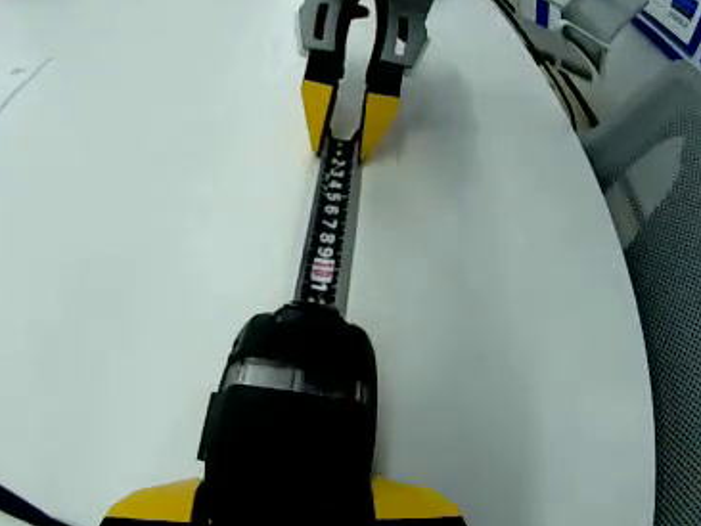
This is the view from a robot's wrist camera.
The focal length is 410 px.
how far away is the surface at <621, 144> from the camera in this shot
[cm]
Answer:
roughly 32.5 centimeters
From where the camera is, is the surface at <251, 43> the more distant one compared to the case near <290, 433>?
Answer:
yes
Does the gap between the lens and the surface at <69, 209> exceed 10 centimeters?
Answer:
yes
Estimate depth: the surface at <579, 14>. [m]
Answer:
roughly 1.624 meters
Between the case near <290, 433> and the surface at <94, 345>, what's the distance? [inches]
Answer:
roughly 5.8 inches
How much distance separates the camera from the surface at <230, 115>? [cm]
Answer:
roughly 28.9 centimeters
